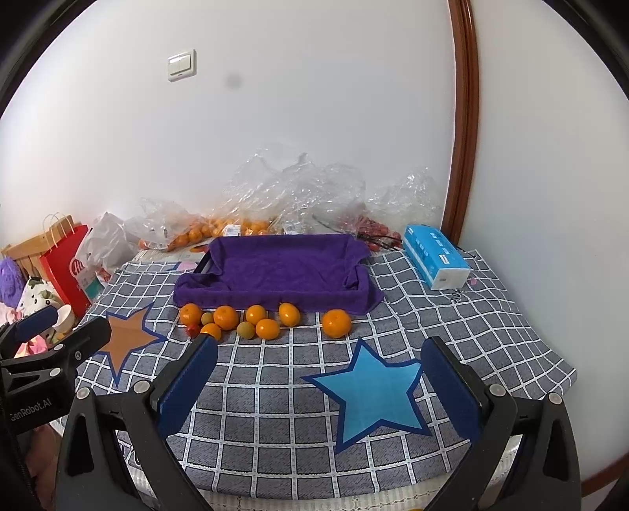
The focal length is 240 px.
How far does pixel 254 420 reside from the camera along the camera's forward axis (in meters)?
0.239

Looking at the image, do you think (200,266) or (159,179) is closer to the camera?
(200,266)

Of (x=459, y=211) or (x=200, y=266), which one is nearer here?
(x=200, y=266)

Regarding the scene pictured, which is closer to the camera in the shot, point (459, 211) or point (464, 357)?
point (464, 357)

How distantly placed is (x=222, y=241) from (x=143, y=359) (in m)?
0.333

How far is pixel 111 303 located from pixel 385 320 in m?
0.569

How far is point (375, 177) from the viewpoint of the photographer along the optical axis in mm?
639

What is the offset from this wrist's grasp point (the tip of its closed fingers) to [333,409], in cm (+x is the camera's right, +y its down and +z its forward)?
(1.7, 13.2, 12.3)

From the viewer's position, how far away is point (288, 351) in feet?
1.087

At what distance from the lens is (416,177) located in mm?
560

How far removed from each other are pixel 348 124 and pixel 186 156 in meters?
0.460

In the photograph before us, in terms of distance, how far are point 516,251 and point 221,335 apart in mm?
638

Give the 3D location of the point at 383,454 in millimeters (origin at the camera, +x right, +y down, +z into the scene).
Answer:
(71, 207, 203)

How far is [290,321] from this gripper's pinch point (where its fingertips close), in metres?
0.241

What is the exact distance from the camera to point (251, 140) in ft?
1.853

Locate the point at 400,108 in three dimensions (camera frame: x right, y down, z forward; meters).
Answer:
(0.220, -0.431, 0.528)

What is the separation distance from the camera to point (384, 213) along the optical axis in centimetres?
60.3

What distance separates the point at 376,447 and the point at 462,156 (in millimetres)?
725

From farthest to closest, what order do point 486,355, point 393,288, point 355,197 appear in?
point 355,197 > point 393,288 > point 486,355

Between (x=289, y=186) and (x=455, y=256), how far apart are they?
41.3cm

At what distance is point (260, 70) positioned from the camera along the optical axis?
457 mm

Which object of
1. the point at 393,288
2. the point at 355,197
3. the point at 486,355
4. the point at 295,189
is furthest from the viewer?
the point at 295,189

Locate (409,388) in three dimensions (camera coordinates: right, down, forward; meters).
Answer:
(0.116, 0.155, 0.268)

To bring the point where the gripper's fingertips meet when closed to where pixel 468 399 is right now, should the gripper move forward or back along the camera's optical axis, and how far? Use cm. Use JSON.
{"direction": "back", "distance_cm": 6.7}

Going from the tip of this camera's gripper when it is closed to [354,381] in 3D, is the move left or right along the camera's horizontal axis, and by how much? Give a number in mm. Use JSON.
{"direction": "right", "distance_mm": 45}

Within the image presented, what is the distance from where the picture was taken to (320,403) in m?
0.258

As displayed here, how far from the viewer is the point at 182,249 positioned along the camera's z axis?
57.2cm
